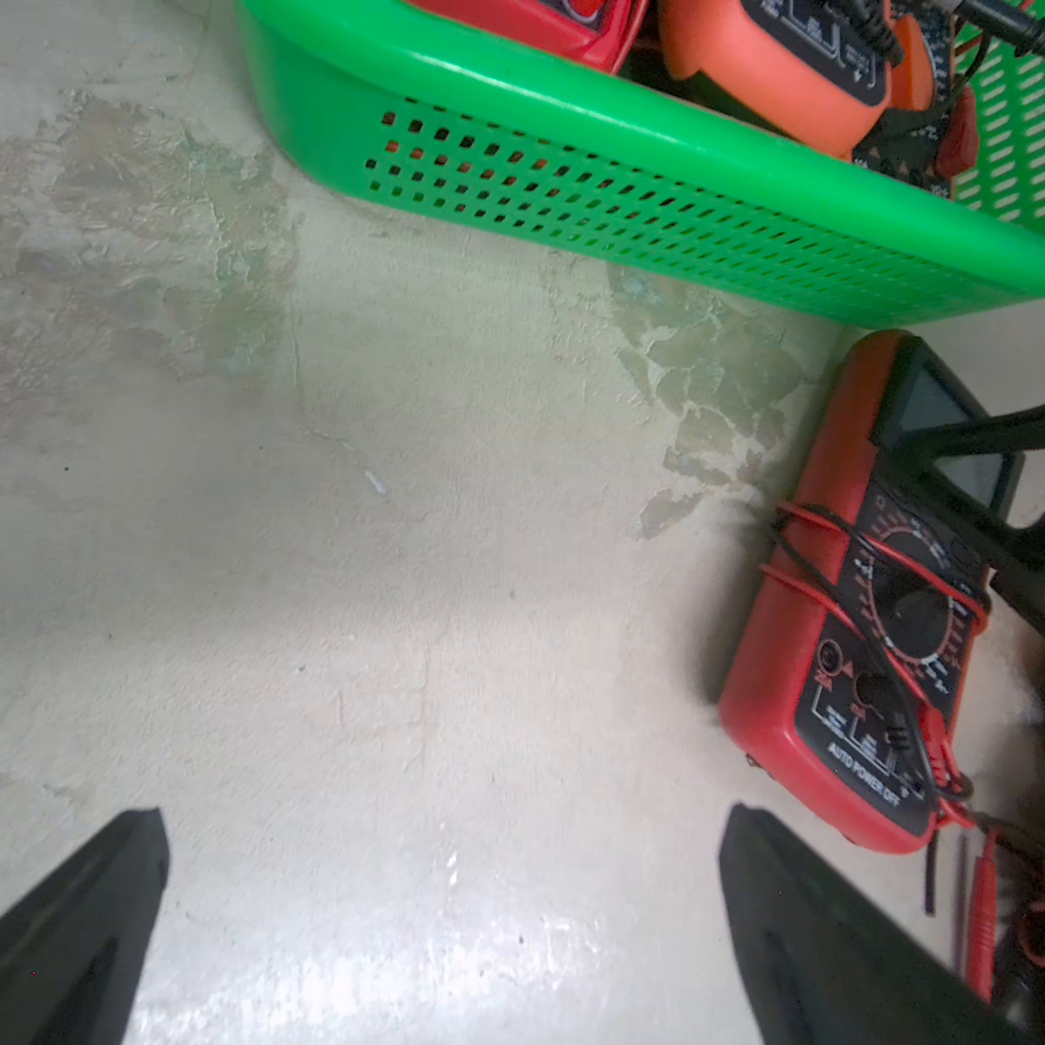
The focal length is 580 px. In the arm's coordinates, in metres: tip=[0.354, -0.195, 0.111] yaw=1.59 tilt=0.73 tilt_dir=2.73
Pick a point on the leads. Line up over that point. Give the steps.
Leads: pixel (848, 614)
Going straight down, the gripper lands at: (344, 739)
Error right in the picture ≈ 0.171 m
Error up in the picture ≈ 0.034 m
Picture right, in the arm's axes = (cos(yaw), sin(yaw)) = (cos(1.59), sin(1.59)) = (-0.019, 1.000)
Picture up, in the arm's axes = (-sin(yaw), cos(yaw)) = (-1.000, -0.019)
Move = error right · picture right + error up · picture up = 0.171 · (-0.019, 1.000) + 0.034 · (-1.000, -0.019) = (-0.037, 0.170) m
New position = tip + move = (0.354, -0.195) + (-0.037, 0.170) = (0.317, -0.025) m
Distance to move = √((-0.037)² + 0.170²) = 0.174 m
Lined up to begin with (within 0.02 m)? 0.174 ≥ 0.02, so no
